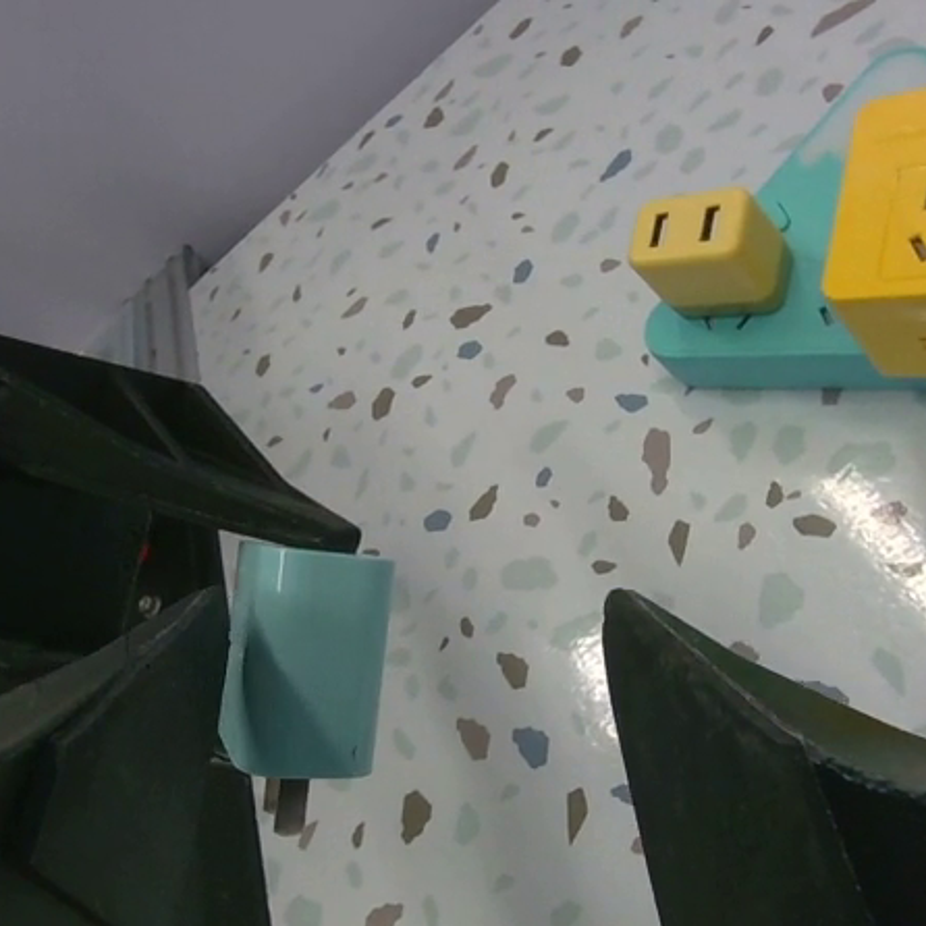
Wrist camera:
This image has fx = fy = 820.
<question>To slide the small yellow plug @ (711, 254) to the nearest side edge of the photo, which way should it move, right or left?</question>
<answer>Right.</answer>
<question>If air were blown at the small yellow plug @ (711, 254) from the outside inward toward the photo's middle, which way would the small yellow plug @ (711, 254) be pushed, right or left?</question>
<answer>Left.</answer>
